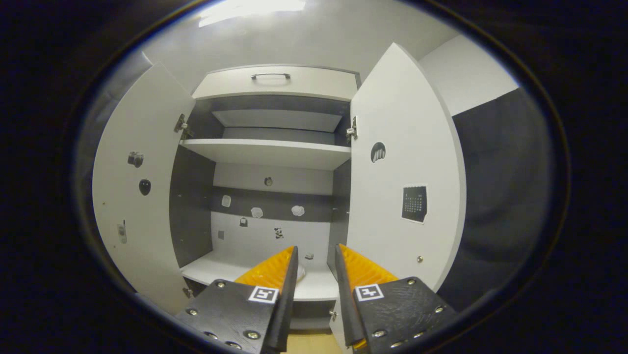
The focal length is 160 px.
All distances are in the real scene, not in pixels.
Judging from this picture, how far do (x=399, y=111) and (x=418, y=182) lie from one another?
12.6cm

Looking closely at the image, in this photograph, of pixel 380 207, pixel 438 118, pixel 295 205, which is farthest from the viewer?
pixel 295 205

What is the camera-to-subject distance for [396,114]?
20.1cm

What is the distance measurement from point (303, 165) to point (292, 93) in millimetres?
306

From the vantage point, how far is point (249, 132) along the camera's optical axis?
63.5 centimetres

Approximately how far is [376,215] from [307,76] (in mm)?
477

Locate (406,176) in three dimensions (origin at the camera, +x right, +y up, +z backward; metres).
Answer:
(0.121, 0.007, -0.180)

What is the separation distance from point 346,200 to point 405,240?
0.961 ft

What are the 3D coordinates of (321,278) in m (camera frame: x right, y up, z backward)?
(0.025, -0.407, -0.473)

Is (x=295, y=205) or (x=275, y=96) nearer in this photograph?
(x=275, y=96)

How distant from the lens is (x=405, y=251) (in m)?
0.156

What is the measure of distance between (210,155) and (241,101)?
25.7 cm

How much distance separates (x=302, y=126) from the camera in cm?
62.4

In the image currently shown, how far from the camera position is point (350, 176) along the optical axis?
43.3cm

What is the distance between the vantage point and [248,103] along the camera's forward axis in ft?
1.397

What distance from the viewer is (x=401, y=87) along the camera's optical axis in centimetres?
17.6

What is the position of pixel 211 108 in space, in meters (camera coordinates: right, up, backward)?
(-0.387, 0.305, -0.433)

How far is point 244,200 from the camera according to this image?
0.617 m

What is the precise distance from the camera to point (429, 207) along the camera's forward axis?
135 millimetres

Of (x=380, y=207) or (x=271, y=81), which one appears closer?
(x=380, y=207)

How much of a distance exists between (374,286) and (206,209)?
70.5 cm

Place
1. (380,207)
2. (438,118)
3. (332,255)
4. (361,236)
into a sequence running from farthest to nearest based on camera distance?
(332,255)
(361,236)
(380,207)
(438,118)

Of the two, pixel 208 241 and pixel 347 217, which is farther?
pixel 208 241
